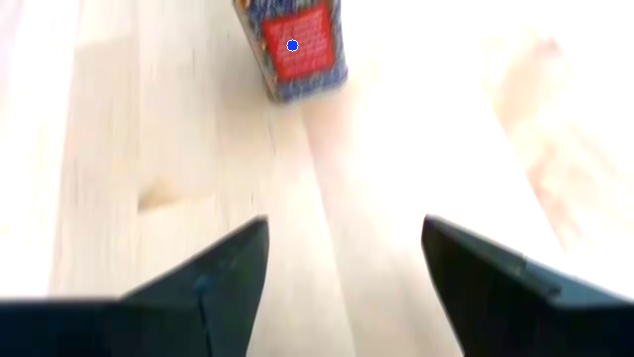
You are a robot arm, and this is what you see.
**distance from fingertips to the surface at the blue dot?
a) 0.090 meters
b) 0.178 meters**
a

